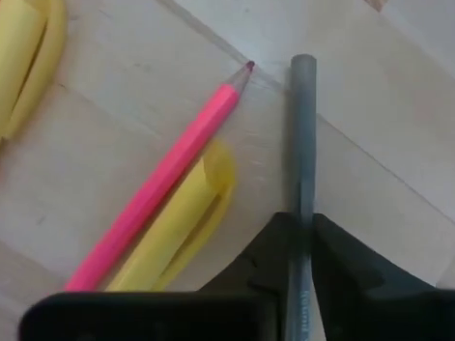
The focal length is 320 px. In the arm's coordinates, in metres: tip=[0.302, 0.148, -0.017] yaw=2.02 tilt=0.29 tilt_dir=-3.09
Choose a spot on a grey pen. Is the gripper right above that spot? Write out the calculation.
Grey pen: at (301, 142)
Spot straight below the gripper: (296, 226)
Offset right in the picture ≈ 0.000 m
Offset up in the picture ≈ 0.029 m
Picture right, in the arm's axes = (cos(yaw), sin(yaw)) = (cos(2.02), sin(2.02)) = (-0.434, 0.901)
Picture up, in the arm's axes = (-sin(yaw), cos(yaw)) = (-0.901, -0.434)
Move = offset right × picture right + offset up × picture up = 0.000 × (-0.434, 0.901) + 0.029 × (-0.901, -0.434) = (-0.026, -0.013) m
Target = tip + move = (0.302, 0.148) + (-0.026, -0.013) = (0.276, 0.135) m
Distance to move = √((-0.026)² + (-0.013)²) = 0.029 m
Lined up (within 0.02 m)? 0.029 ≥ 0.02, so no
